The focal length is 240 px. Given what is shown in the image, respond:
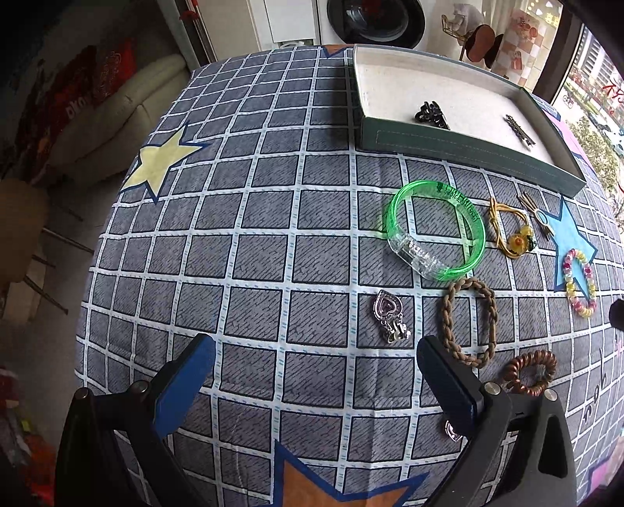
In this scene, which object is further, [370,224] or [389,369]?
[370,224]

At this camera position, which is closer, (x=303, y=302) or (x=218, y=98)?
(x=303, y=302)

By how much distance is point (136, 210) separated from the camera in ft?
0.651

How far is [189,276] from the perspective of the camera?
6.51 inches

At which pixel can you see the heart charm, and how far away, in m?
(390, 316), 0.141 m

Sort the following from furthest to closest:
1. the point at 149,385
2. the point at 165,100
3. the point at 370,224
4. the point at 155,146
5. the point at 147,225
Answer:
the point at 165,100 → the point at 155,146 → the point at 147,225 → the point at 370,224 → the point at 149,385

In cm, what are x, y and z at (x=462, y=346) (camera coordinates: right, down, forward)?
(9.7, 5.3, 13.1)

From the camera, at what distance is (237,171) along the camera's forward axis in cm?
19.5

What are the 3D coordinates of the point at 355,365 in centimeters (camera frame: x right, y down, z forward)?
(2.5, 6.0, 13.5)

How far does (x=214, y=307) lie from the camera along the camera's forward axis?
15.6 cm

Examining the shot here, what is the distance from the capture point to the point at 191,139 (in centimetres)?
22.2

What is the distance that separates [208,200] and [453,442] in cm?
26.6

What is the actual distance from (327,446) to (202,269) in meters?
0.150

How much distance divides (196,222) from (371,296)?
14.8 centimetres

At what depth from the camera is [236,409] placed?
0.426 ft

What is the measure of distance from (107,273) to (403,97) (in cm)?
37.4

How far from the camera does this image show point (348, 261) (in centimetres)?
15.8

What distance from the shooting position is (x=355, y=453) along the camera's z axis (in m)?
0.115
